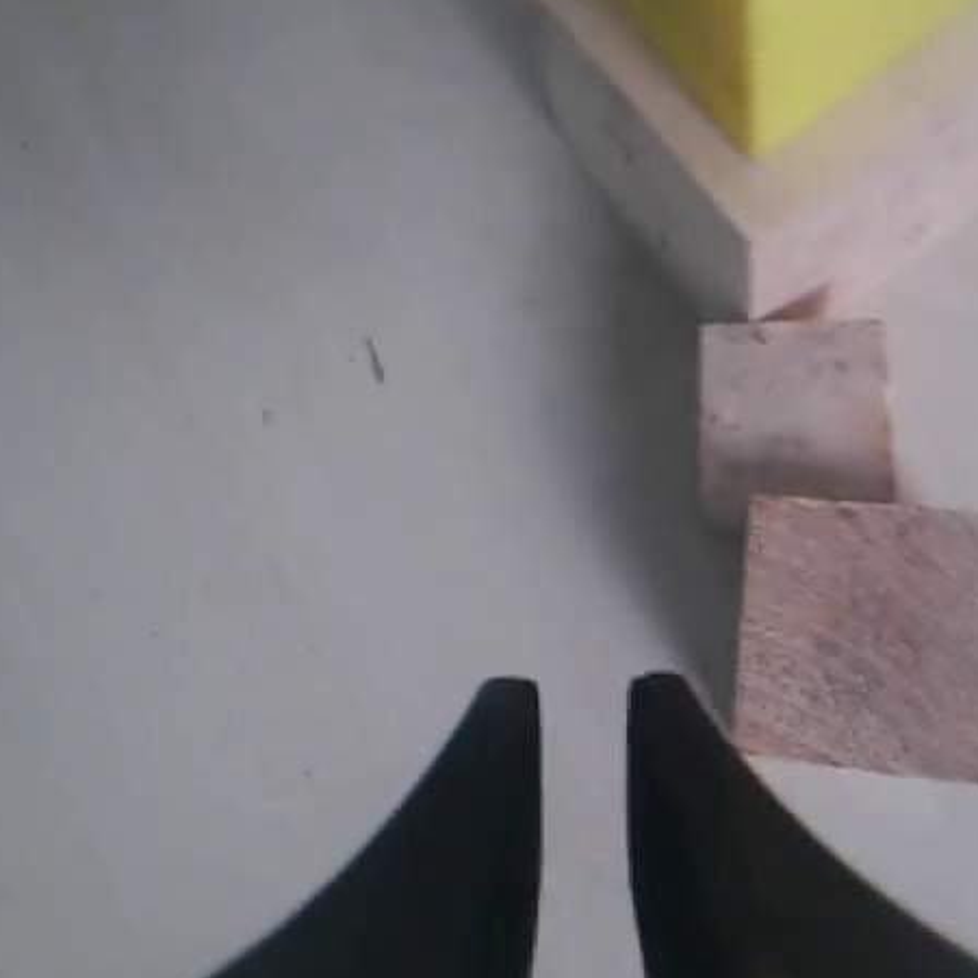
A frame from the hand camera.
Using top-left origin pixel coordinates, which of the pale wooden cube near (x=794, y=393) or the brown cube near (x=874, y=640) has the maximum vertical coordinate? -> the brown cube
Reading the photo row by row from the top, which of the pale wooden cube near (x=794, y=393) or the brown cube near (x=874, y=640) would you reach first? -> the pale wooden cube
Suppose the right side of the image were blacked out. Would the pale wooden cube near (x=794, y=393) be hidden? -> yes
